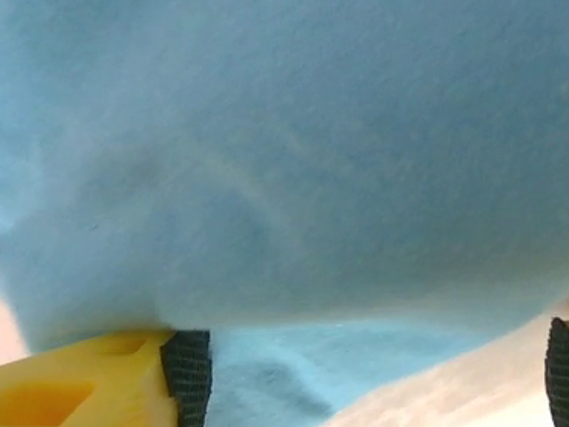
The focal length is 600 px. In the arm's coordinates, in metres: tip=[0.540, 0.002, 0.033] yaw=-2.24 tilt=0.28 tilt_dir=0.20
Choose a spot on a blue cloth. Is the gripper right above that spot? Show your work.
Blue cloth: at (320, 63)
Spot straight below the gripper: (382, 335)
Offset right in the picture ≈ -0.009 m
Offset up in the picture ≈ 0.044 m
Picture right, in the arm's axes = (cos(yaw), sin(yaw)) = (cos(-2.24), sin(-2.24)) = (-0.620, -0.784)
Picture up, in the arm's axes = (-sin(yaw), cos(yaw)) = (0.784, -0.620)
Move = offset right × picture right + offset up × picture up = -0.009 × (-0.620, -0.784) + 0.044 × (0.784, -0.620) = (0.040, -0.020) m
New position = tip + move = (0.540, 0.002) + (0.040, -0.020) = (0.580, -0.018) m
Distance to move = √(0.040² + (-0.020)²) = 0.045 m
Lined up (within 0.02 m)? 0.045 ≥ 0.02, so no
